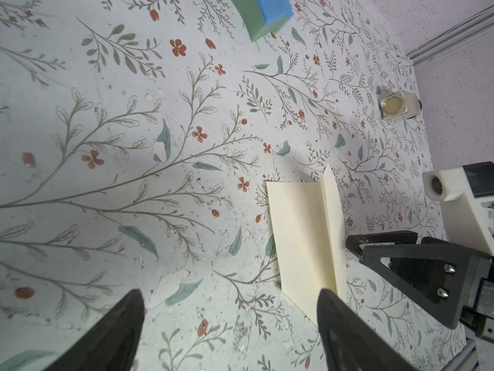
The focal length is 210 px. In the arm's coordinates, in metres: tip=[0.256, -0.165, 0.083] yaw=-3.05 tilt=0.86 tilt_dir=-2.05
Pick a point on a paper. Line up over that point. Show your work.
Paper: pixel (305, 206)
Spot straight below the gripper: (171, 273)
Offset right in the picture ≈ 0.162 m
Offset up in the picture ≈ 0.056 m
Picture right, in the arm's axes = (cos(yaw), sin(yaw)) = (cos(-3.05), sin(-3.05)) = (-0.996, -0.091)
Picture up, in the arm's axes = (-sin(yaw), cos(yaw)) = (0.091, -0.996)
Move = offset right * picture right + offset up * picture up = 0.162 * (-0.996, -0.091) + 0.056 * (0.091, -0.996) = (-0.156, -0.071) m
New position = tip + move = (0.256, -0.165) + (-0.156, -0.071) = (0.100, -0.236) m
Distance to move = sqrt((-0.156)^2 + (-0.071)^2) = 0.171 m
Already lined up (within 0.02 m)? 0.171 >= 0.02, so no
